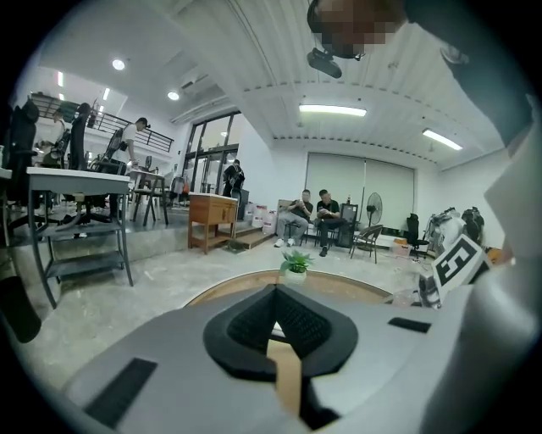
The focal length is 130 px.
Seen from the camera, the small green plant located at (295, 264) lies at a depth of 0.4 meters.
The depth gap between the surface at (292, 102) and the farther surface at (295, 190) is 1.6 meters.
The surface at (284, 193) lies at roughly 3.7 meters from the camera.
Depth-wise, of the surface at (181, 233) and the surface at (308, 152), the nearer is the surface at (181, 233).
The real-world distance between the small green plant located at (295, 264) and the surface at (279, 180) is approximately 3.6 meters.
The scene depth at the surface at (279, 180) is 3.7 meters.
